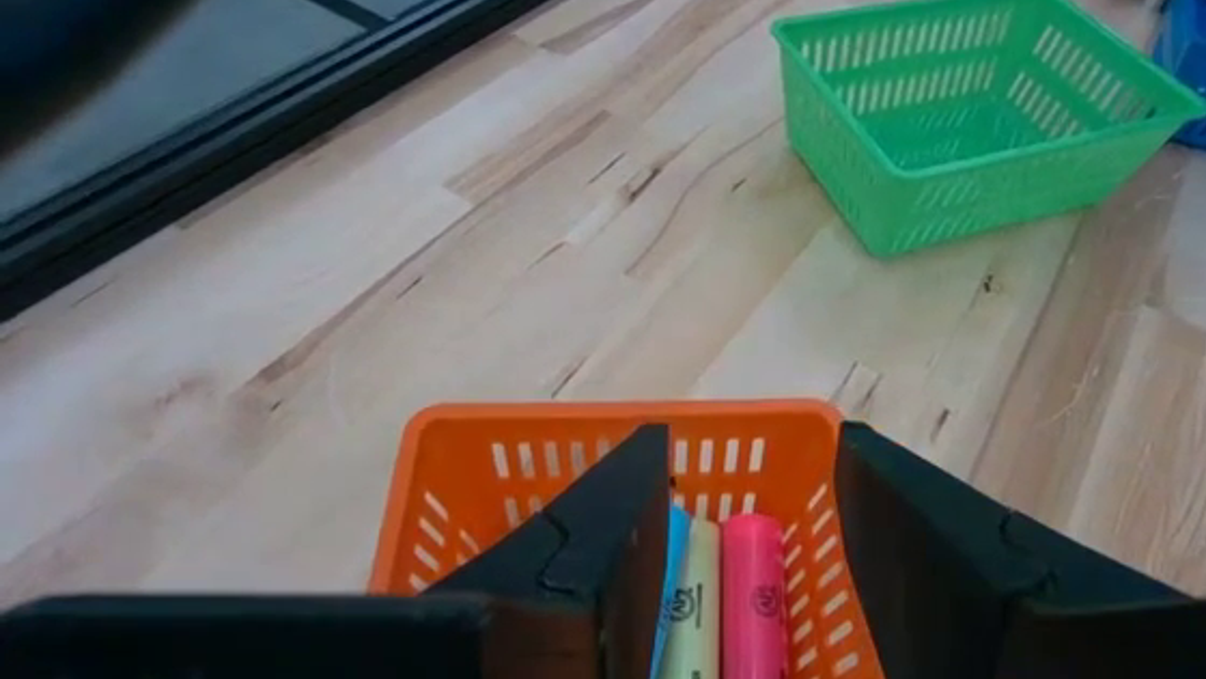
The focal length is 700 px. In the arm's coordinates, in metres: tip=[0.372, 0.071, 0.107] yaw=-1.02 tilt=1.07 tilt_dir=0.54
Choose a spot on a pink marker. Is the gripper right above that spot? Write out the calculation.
Pink marker: at (752, 621)
Going straight down, the gripper lands at: (727, 654)
Offset right in the picture ≈ 0.007 m
Offset up in the picture ≈ 0.007 m
Picture right, in the arm's axes = (cos(yaw), sin(yaw)) = (cos(-1.02), sin(-1.02)) = (0.523, -0.852)
Picture up, in the arm's axes = (-sin(yaw), cos(yaw)) = (0.852, 0.523)
Move = offset right × picture right + offset up × picture up = 0.007 × (0.523, -0.852) + 0.007 × (0.852, 0.523) = (0.010, -0.002) m
Target = tip + move = (0.372, 0.071) + (0.010, -0.002) = (0.382, 0.069) m
Length of the move = √(0.010² + (-0.002)²) = 0.010 m
Lined up (within 0.02 m)? 0.010 < 0.02, so yes
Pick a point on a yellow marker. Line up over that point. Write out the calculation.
Yellow marker: at (700, 621)
Going straight down, the gripper lands at: (727, 654)
Offset right in the picture ≈ -0.007 m
Offset up in the picture ≈ 0.008 m
Picture right, in the arm's axes = (cos(yaw), sin(yaw)) = (cos(-1.02), sin(-1.02)) = (0.523, -0.852)
Picture up, in the arm's axes = (-sin(yaw), cos(yaw)) = (0.852, 0.523)
Move = offset right × picture right + offset up × picture up = -0.007 × (0.523, -0.852) + 0.008 × (0.852, 0.523) = (0.003, 0.010) m
Target = tip + move = (0.372, 0.071) + (0.003, 0.010) = (0.375, 0.081) m
Length of the move = √(0.003² + 0.010²) = 0.010 m
Lined up already (within 0.02 m)? 0.010 < 0.02, so yes
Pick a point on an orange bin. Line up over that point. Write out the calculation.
Orange bin: at (451, 490)
Going straight down, the gripper lands at: (727, 654)
Offset right in the picture ≈ -0.073 m
Offset up in the picture ≈ 0.034 m
Picture right, in the arm's axes = (cos(yaw), sin(yaw)) = (cos(-1.02), sin(-1.02)) = (0.523, -0.852)
Picture up, in the arm's axes = (-sin(yaw), cos(yaw)) = (0.852, 0.523)
Move = offset right × picture right + offset up × picture up = -0.073 × (0.523, -0.852) + 0.034 × (0.852, 0.523) = (-0.009, 0.080) m
Target = tip + move = (0.372, 0.071) + (-0.009, 0.080) = (0.363, 0.151) m
Length of the move = √((-0.009)² + 0.080²) = 0.081 m
Lined up already (within 0.02 m)? 0.081 ≥ 0.02, so no
